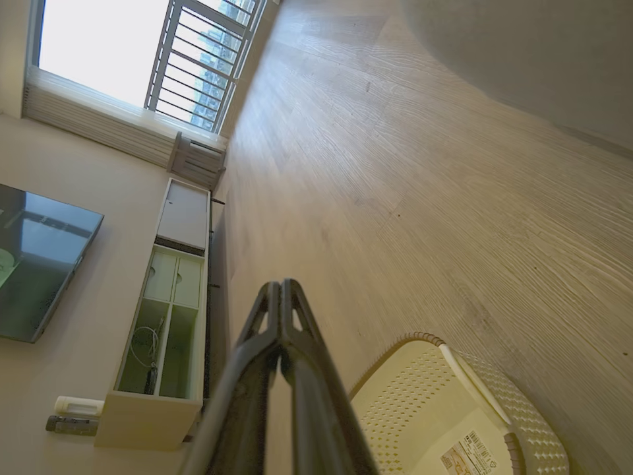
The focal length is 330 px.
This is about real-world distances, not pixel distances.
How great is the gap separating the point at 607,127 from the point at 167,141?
4053mm

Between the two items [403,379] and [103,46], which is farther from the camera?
[103,46]

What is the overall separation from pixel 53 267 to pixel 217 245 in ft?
3.90

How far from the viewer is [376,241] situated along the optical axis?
0.86 metres

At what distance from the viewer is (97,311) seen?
1.83 metres

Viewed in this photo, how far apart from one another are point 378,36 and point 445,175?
2.427 ft

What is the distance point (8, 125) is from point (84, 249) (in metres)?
2.46

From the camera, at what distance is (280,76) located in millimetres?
2410

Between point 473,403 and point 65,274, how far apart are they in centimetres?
218.5

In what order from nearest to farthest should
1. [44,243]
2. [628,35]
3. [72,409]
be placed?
[628,35], [72,409], [44,243]

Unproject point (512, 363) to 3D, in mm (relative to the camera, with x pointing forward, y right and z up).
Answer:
(500, 279, -182)

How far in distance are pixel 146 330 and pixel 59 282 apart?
0.69m

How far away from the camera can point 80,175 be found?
2.94m

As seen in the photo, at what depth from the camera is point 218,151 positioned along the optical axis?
3.78 meters

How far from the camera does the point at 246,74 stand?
12.413ft

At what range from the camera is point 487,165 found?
636 millimetres

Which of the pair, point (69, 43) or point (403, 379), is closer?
point (403, 379)

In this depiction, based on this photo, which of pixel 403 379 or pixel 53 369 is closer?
pixel 403 379

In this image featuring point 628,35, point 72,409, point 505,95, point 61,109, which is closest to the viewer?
point 628,35

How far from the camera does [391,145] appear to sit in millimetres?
923

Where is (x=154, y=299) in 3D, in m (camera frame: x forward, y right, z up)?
(1.622, -0.840, -0.325)

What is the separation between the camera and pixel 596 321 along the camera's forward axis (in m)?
0.43

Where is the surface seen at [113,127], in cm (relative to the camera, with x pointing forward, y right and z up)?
(354.6, -235.2, 127.4)
